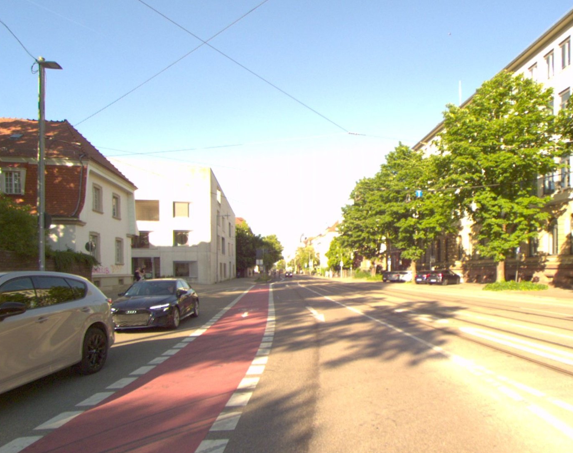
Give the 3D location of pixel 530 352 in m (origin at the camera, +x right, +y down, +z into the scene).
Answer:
(4.76, 2.42, 6.49)

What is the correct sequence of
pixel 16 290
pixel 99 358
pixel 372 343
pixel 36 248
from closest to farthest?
pixel 16 290 < pixel 99 358 < pixel 372 343 < pixel 36 248

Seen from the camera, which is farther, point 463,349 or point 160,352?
point 160,352

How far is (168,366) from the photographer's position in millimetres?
7188

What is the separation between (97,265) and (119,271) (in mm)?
6147

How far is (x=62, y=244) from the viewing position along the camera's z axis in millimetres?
23069

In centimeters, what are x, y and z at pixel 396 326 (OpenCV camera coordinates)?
(320, 287, 1025)

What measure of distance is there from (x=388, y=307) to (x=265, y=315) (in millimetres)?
5433

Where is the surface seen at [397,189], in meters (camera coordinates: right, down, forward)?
(11.46, -3.69, 37.61)

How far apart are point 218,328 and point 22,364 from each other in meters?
6.84

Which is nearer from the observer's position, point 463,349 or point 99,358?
point 99,358

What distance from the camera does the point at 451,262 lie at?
138 feet

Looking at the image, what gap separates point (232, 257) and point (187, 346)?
57865 mm

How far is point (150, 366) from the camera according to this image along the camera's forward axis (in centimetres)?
726

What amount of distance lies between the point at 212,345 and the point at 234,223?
211 feet

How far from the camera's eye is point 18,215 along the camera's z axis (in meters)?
16.3

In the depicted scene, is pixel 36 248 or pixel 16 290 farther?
pixel 36 248

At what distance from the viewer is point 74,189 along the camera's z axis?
23.7m

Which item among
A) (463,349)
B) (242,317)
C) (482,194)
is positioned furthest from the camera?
(482,194)

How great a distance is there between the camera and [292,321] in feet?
39.9

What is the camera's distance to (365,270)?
6657cm

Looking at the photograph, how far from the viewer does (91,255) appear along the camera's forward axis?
2552cm

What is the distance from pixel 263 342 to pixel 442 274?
2961 cm
